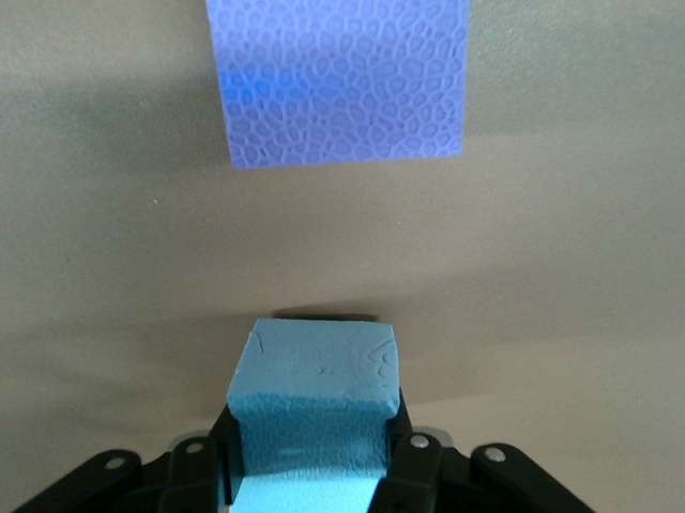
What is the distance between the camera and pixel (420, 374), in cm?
The camera is 20.6 centimetres from pixel (420, 374).
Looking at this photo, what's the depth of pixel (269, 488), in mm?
It's roughly 138 millimetres from the lens.
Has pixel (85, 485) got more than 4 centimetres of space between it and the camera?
yes
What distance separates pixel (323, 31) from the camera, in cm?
9.3 centimetres from the camera.
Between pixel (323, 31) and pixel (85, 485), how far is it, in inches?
Just about 4.7 inches.
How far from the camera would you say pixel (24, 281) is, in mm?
Roughly 175 millimetres from the viewpoint.
